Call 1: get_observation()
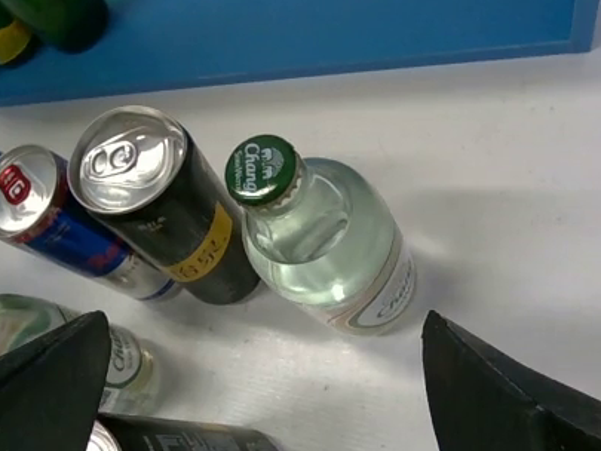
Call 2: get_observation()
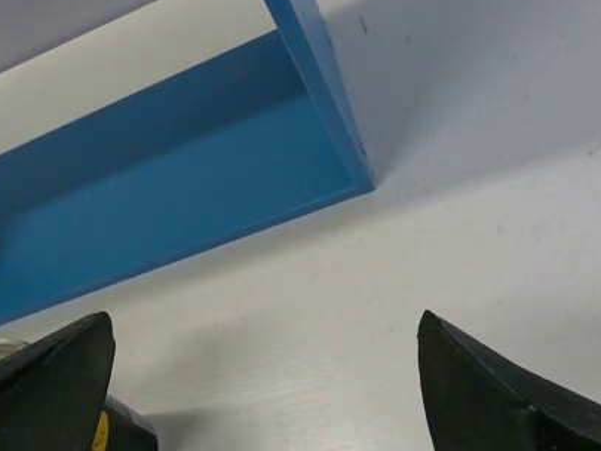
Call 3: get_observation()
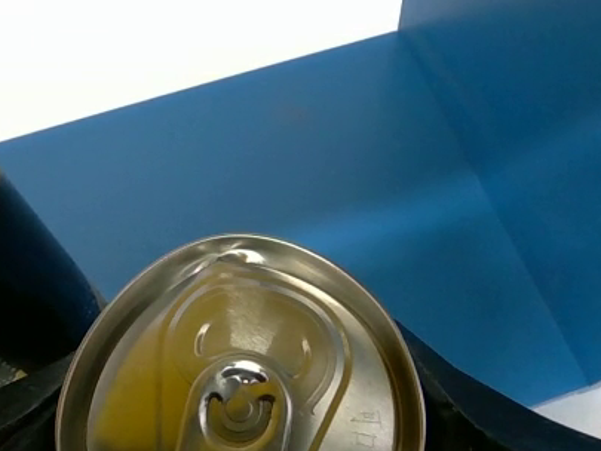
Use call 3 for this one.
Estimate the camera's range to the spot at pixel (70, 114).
Roughly 0.297 meters
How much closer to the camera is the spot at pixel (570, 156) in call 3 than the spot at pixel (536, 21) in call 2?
0.264 meters
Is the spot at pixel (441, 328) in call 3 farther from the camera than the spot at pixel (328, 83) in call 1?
Nope
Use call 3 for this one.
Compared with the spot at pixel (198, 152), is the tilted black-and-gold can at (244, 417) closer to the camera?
Yep
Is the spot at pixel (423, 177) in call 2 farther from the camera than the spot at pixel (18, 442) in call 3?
Yep
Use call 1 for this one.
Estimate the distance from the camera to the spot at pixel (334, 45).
Roughly 0.411 meters
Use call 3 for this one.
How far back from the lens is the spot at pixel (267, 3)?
Roughly 0.331 meters
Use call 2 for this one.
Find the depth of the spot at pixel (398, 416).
Roughly 0.347 meters
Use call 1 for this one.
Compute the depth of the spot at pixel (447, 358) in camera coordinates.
Roughly 0.124 meters
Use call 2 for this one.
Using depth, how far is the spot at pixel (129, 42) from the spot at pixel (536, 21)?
Roughly 0.402 meters
